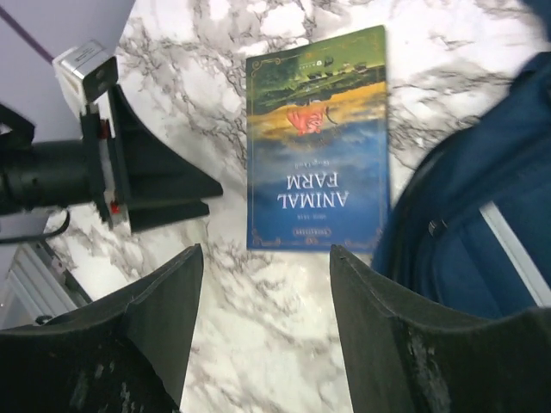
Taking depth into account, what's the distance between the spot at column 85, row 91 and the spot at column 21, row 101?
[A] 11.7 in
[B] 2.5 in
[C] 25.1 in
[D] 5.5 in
[A]
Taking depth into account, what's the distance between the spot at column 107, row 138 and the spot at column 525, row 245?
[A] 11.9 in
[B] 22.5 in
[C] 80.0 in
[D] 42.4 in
[A]
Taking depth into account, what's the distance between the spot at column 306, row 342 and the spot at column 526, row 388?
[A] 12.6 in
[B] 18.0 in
[A]
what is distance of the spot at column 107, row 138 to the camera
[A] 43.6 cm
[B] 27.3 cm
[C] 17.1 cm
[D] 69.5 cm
[B]
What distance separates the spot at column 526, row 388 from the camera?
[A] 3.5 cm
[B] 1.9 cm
[A]
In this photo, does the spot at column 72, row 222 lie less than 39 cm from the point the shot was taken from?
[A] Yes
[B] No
[B]
